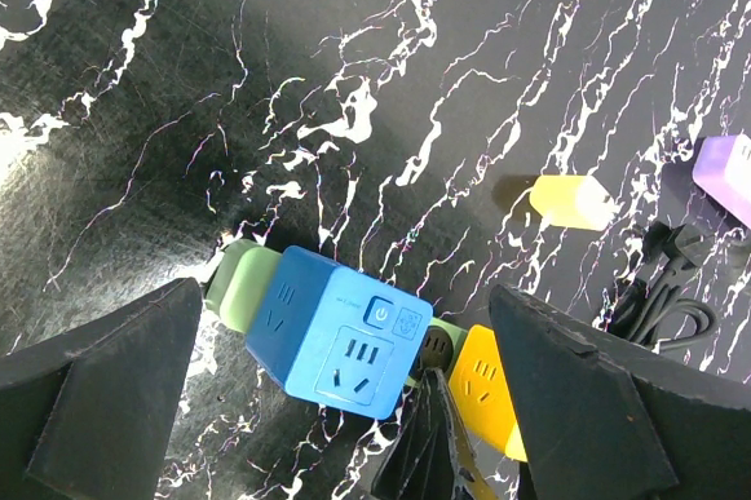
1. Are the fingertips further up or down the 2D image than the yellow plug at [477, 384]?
Up
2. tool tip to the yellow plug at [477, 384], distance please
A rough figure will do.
0.19 m
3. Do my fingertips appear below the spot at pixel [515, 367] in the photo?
No
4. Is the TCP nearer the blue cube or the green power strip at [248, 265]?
The blue cube
